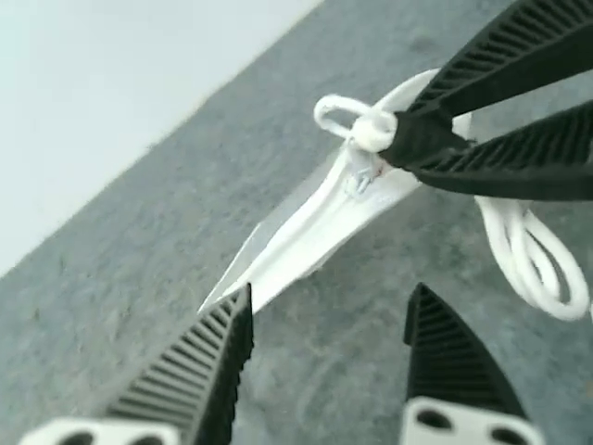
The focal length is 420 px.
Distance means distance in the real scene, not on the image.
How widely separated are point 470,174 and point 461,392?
0.059 metres

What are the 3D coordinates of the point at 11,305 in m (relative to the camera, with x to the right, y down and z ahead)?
(-0.317, 0.089, 0.465)

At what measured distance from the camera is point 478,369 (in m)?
0.087

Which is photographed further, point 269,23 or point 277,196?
point 269,23

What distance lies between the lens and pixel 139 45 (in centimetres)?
53.9

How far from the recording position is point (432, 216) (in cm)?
35.7

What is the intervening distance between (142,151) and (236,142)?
0.480ft

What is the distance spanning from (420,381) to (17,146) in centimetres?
52.8

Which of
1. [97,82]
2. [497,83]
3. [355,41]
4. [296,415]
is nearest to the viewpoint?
[497,83]

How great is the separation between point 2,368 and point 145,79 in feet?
1.238

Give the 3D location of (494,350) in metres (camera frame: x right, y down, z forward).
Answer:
(0.128, 0.082, 0.273)

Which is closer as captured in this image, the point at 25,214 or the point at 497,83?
the point at 497,83

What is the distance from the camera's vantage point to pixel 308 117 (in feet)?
1.747

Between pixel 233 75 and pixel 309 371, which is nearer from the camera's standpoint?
pixel 309 371

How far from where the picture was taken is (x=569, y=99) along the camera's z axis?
38.8 cm

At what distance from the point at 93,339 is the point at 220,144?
0.283 m

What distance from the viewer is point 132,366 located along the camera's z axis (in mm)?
355

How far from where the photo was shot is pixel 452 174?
119mm

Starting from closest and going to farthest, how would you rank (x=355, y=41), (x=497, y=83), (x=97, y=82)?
1. (x=497, y=83)
2. (x=97, y=82)
3. (x=355, y=41)

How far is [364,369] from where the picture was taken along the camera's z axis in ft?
0.957

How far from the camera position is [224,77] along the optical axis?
2.145 ft

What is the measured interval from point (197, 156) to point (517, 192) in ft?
1.596

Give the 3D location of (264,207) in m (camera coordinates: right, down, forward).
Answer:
(-0.034, -0.019, 0.442)
